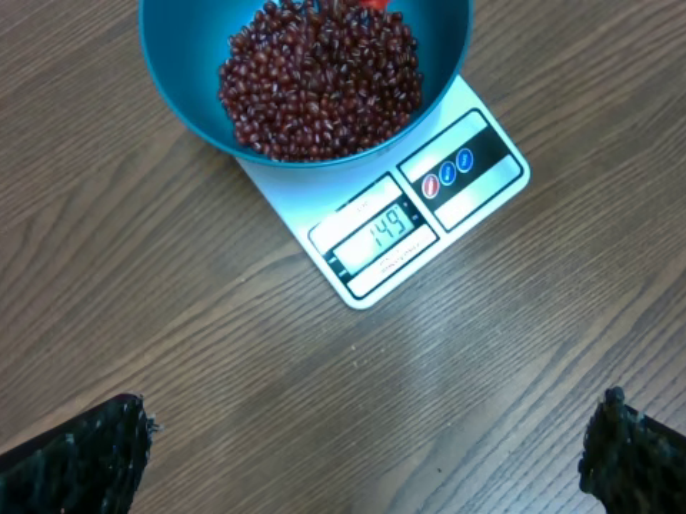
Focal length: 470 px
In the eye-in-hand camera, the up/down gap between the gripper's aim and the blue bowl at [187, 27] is seven centimetres up.
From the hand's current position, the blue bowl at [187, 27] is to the left.
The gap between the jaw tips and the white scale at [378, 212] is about twenty-two centimetres.
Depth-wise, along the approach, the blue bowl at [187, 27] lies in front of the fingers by twenty-two centimetres.
